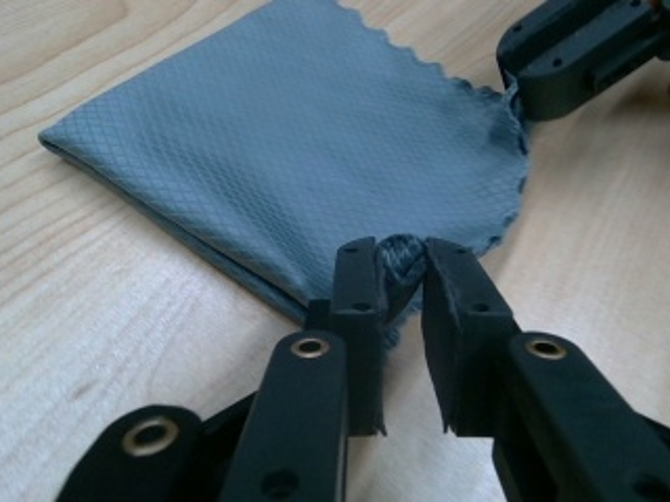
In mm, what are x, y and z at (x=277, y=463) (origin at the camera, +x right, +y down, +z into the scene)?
(-6, 22, 48)

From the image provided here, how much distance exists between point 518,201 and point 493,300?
0.284ft

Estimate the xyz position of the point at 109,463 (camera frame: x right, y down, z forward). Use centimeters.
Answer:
(-2.5, 2.4, 5.2)

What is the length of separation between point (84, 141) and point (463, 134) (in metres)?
0.123

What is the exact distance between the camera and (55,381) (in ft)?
0.340

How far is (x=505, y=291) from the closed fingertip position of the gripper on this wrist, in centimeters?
4.3

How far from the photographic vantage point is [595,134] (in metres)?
0.185

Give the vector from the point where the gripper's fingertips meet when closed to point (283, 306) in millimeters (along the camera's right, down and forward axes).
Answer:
(-28, 7, -2)

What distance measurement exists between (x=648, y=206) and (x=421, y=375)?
4.75 inches

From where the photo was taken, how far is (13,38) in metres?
0.159

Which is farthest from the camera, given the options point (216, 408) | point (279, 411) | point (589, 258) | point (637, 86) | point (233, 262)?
point (637, 86)

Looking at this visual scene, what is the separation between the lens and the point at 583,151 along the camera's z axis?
0.584ft

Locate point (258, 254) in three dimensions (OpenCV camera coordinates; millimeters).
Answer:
(-19, 1, 116)

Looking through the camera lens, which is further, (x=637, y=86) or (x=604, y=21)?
(x=637, y=86)

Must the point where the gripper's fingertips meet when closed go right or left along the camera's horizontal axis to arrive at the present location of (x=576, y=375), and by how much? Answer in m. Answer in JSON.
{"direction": "right", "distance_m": 0.017}

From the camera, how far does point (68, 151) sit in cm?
13.1

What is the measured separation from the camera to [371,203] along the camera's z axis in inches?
5.33

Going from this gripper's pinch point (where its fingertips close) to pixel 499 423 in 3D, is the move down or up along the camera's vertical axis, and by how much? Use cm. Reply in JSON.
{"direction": "down", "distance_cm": 2.1}

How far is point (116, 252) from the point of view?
0.402 ft

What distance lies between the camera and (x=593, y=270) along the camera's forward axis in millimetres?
146

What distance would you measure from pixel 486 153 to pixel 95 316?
0.133 m

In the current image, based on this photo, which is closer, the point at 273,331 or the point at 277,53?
the point at 273,331

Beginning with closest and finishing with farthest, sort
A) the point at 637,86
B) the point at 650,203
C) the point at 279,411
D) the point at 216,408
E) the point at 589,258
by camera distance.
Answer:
1. the point at 279,411
2. the point at 216,408
3. the point at 589,258
4. the point at 650,203
5. the point at 637,86

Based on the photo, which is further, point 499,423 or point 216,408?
point 216,408

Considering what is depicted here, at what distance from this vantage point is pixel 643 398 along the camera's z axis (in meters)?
0.124

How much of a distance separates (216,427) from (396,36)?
7.26 inches

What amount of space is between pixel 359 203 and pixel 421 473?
0.073 meters
